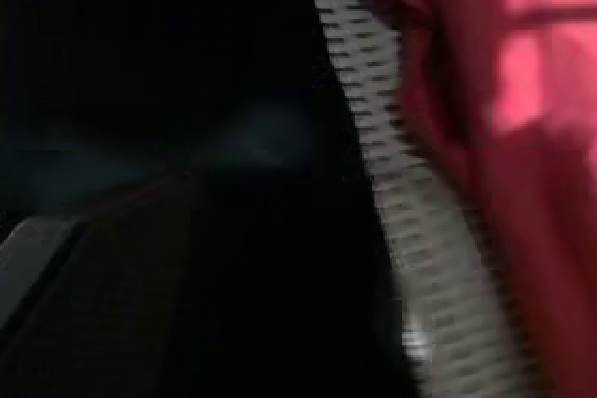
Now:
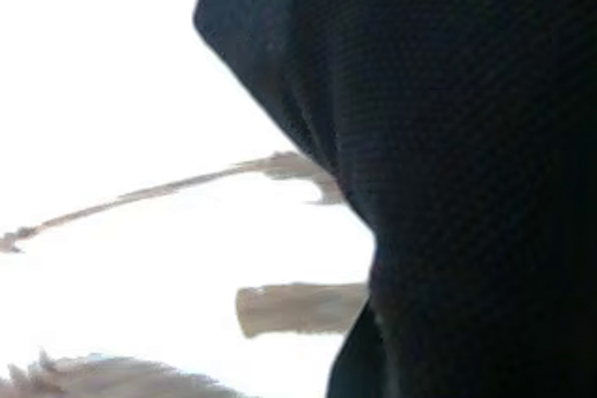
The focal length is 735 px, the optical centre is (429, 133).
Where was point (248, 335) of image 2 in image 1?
out of view
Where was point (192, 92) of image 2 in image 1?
out of view
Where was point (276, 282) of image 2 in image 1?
out of view
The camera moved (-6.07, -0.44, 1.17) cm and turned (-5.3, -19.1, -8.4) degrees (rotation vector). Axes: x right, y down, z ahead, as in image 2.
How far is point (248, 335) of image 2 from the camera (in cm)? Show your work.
Same point in image 1: out of view, so can't triangulate
Estimated depth ~ 17.4 cm
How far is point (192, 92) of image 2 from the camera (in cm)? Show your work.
Same point in image 1: out of view, so can't triangulate
Estimated depth ~ 18.0 cm
